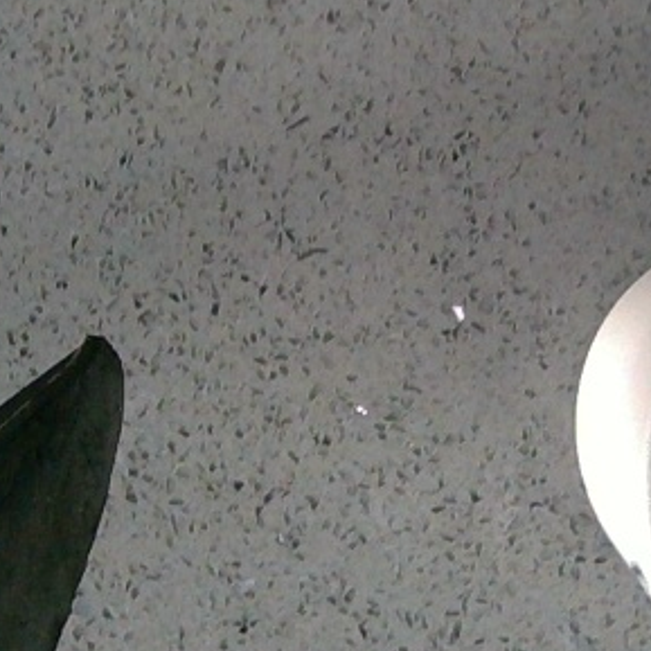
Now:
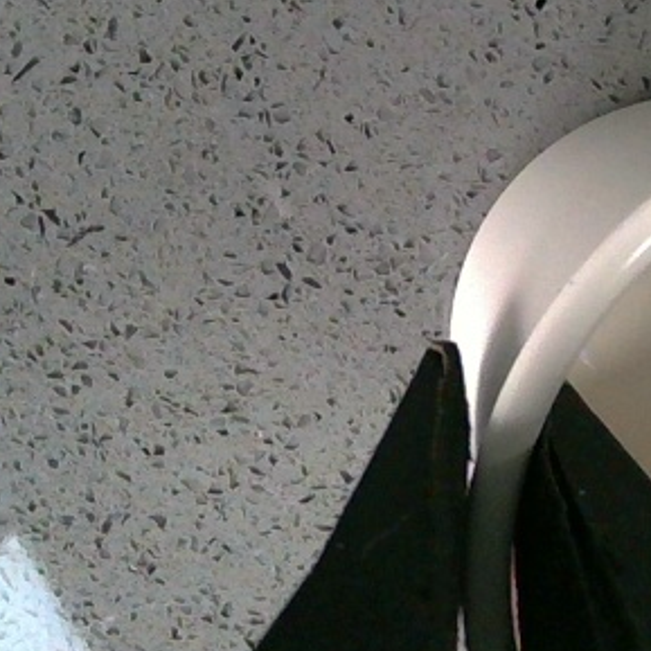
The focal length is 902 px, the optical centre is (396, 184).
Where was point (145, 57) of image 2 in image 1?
[392, 130]
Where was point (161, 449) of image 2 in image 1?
[333, 435]
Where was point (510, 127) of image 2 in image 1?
out of view
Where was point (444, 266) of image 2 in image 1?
[585, 332]
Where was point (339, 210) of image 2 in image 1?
[512, 271]
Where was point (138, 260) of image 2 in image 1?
[352, 278]
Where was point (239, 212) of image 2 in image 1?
[436, 258]
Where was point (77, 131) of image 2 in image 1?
[330, 173]
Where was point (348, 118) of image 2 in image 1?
[532, 203]
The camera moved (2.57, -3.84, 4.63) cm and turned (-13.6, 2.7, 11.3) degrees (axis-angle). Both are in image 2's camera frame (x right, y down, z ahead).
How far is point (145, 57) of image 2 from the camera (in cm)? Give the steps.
Match in image 1: (392, 130)
Lens distortion: small
Without the rotation = (392, 130) rotated by (13.6, -2.7, -11.3) degrees = (316, -85)
Shift in x = 316 - 145 = 171 px
Pixels from centre = 316 - 396 = -80 px
Depth = (focal length * move right - pixels from centre * move ahead) / shift = (902 * 2.57 - (-80) * 4.63) / 171 = (2318.14 - (-370.4)) / 171 = 2688.54 / 171 = 15.7 cm
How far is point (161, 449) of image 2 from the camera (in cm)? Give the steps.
Match in image 1: (333, 435)
Lens distortion: small
Without the rotation = (333, 435) rotated by (13.6, -2.7, -11.3) degrees = (321, 228)
Shift in y = 228 - 449 = -221 px
Pixels from centre = 228 - 184 = 44 px
Depth = (focal length * move down - pixels from centre * move ahead) / shift = (902 * (-3.84) - 44 * 4.63) / (-221) = (-3463.68 - 203.72) / (-221) = -3667.4 / (-221) = 16.6 cm
